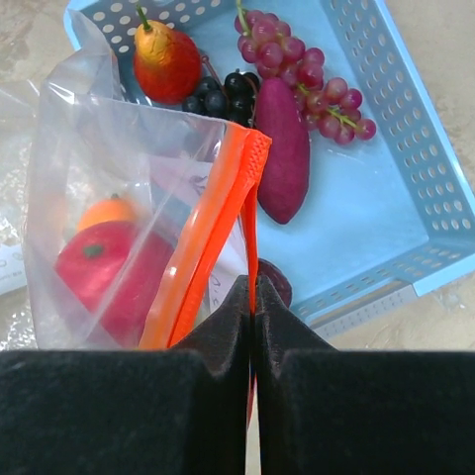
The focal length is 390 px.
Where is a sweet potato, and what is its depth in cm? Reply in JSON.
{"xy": [283, 187], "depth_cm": 30.9}
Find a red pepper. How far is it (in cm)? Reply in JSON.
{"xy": [92, 259], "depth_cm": 22.3}
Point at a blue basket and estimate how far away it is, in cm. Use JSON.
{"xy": [389, 227], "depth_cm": 35.2}
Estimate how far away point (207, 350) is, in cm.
7.9
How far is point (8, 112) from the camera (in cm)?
34.5
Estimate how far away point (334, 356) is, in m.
0.034
